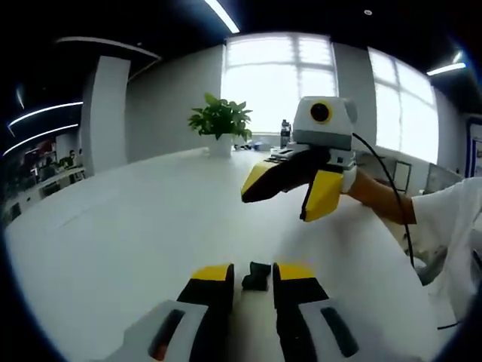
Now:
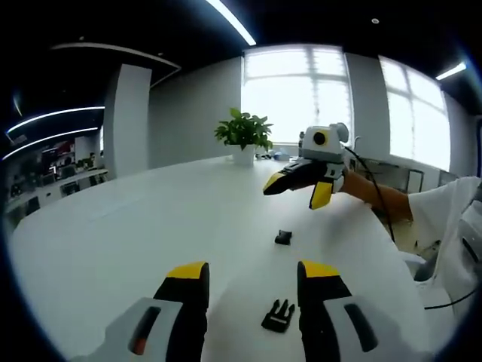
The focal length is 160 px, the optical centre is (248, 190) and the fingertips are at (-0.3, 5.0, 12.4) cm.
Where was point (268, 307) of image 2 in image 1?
out of view
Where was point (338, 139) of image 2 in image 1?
[346, 114]
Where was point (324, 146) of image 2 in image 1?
[326, 124]
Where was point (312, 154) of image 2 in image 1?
[310, 136]
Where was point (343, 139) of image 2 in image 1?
[351, 116]
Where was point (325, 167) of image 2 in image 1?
[328, 153]
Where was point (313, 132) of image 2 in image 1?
[310, 104]
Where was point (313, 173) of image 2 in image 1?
[311, 163]
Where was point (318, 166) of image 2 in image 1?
[318, 152]
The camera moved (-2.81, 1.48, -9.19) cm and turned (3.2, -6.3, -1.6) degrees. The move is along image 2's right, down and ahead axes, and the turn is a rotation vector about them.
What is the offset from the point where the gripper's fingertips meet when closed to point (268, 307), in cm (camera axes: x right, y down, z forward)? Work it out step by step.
Same point in image 1: out of view, so can't triangulate
Depth by eye: about 11.5 cm
Right of the camera: about 1.8 cm
Down from the camera: about 10.5 cm
From the fingertips = (right, down, depth) - fingertips = (1.8, 10.5, 11.5) - (-0.3, 5.0, 12.4) = (2.1, 5.5, -0.9) cm
If I closed now, would that point be between the fingertips? no
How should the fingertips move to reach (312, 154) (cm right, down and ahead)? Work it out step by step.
Same point in image 1: (310, 136)
Lens distortion: too large to triangulate
Depth by eye: about 27.3 cm
Right of the camera: about 11.9 cm
Down from the camera: about -6.7 cm
From the fingertips = (right, down, depth) - fingertips = (11.9, -6.7, 27.3) - (-0.3, 5.0, 12.4) = (12.2, -11.7, 14.9) cm
If I closed now, would that point be between the fingertips? no
